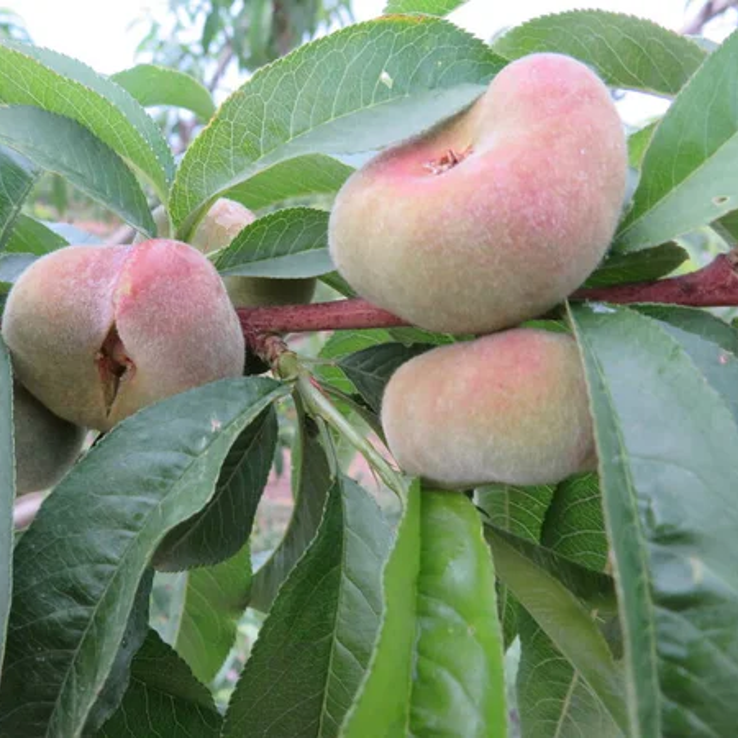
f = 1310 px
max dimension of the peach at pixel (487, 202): 6 cm
